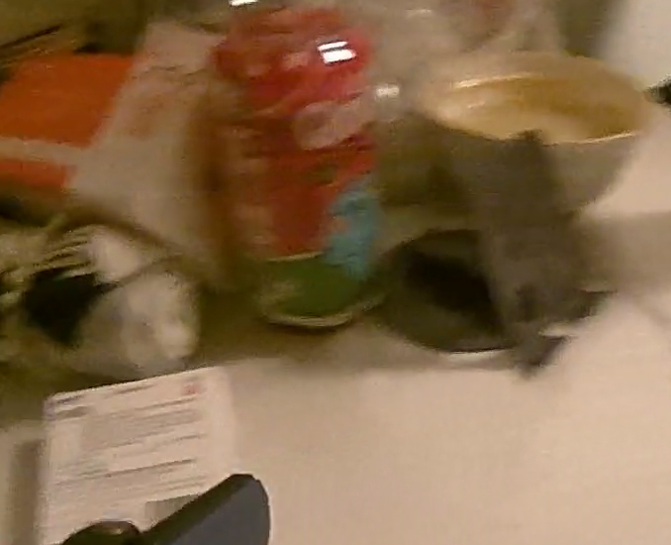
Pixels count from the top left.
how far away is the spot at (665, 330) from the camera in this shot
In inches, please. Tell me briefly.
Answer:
In camera coordinates, the spot at (665, 330) has a depth of 11.4in.
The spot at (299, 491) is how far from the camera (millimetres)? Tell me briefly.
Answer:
Along the camera's viewing axis, the spot at (299, 491) is 246mm out.
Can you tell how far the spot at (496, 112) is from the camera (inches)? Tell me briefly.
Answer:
Along the camera's viewing axis, the spot at (496, 112) is 15.2in out.
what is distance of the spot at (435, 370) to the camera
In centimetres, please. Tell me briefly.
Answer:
Seen from the camera, the spot at (435, 370) lies at a depth of 28.7cm.
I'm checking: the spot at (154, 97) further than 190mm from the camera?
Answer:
Yes
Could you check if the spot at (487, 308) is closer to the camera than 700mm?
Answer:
Yes
